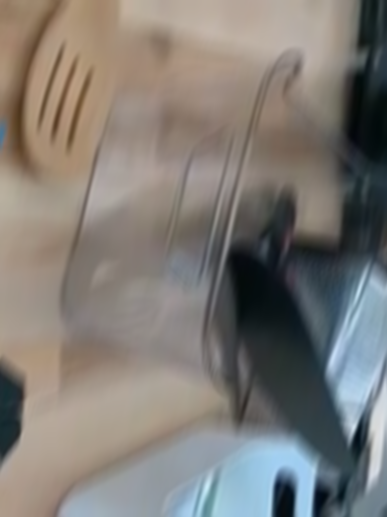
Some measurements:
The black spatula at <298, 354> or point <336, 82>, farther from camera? Point <336, 82>.
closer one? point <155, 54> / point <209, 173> Point <209, 173>.
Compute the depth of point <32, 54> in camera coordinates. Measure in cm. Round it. Around 37 cm.
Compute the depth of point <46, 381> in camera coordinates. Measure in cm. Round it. Around 41 cm.
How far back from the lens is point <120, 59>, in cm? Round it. Around 43 cm.
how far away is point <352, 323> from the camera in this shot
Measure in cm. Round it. Around 58 cm.
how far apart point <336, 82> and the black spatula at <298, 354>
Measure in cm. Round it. Around 42 cm.
